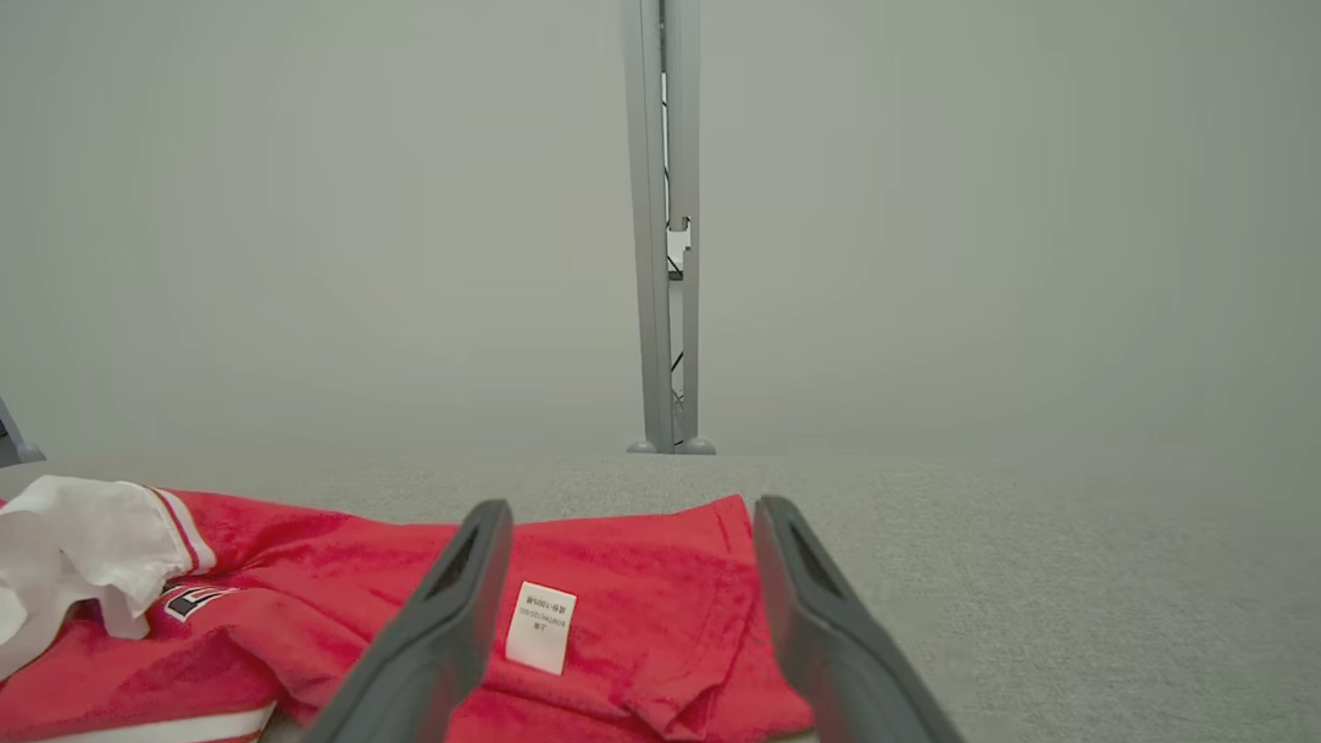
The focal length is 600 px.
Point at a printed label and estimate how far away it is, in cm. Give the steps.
Pixel: (540, 624)
Edge pixels: (531, 666), (552, 590)
Apparent span = √((552 - 531)² + (666 - 590)²) = 79 px
Real span ≈ 2.9 cm
Distance = focal length × real span / apparent span = 600 × 2.9 / 79 = 22.0 cm
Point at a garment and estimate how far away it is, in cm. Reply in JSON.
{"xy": [139, 678], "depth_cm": 19.9}
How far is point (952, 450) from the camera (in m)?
0.696
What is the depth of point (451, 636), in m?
0.078
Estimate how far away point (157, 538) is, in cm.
26.3
